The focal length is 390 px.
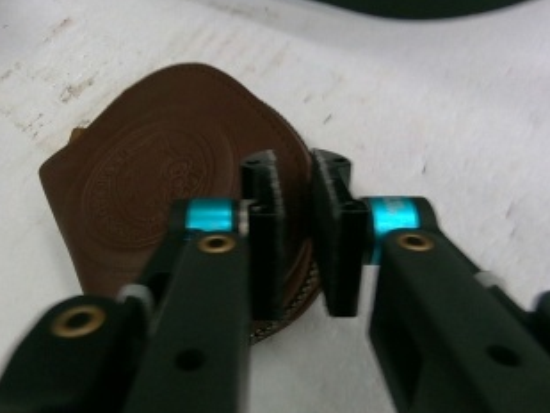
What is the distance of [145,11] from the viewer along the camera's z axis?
0.756 feet

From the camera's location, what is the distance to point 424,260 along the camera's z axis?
0.070m

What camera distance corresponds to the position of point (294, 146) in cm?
10.8

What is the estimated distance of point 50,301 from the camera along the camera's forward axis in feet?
0.487

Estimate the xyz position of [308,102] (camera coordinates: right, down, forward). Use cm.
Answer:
(1.4, -4.3, 16.0)

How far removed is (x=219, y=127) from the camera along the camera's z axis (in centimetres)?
12.9

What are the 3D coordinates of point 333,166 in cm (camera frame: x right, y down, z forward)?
(1.5, -1.0, 9.9)

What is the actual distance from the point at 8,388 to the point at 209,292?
0.028 metres

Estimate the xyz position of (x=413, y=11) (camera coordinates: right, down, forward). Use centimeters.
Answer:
(5.8, -8.1, 16.2)

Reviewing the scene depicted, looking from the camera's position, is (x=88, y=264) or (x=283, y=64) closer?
(x=88, y=264)

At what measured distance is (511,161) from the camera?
0.412ft

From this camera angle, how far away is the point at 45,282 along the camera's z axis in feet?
0.504

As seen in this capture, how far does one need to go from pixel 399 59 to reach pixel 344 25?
3.5 cm

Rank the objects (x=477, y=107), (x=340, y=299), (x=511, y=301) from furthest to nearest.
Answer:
(x=477, y=107), (x=340, y=299), (x=511, y=301)

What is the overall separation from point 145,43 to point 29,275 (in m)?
0.136

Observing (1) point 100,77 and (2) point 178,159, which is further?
(1) point 100,77

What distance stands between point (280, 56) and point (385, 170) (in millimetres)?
79

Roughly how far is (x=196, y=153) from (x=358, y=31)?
9.8 cm

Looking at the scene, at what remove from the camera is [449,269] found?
0.068 meters

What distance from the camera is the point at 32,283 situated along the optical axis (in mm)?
155

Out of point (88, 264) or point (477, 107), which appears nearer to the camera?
point (88, 264)

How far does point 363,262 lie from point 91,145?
0.366ft

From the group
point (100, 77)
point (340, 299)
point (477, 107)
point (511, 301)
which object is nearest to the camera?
point (511, 301)
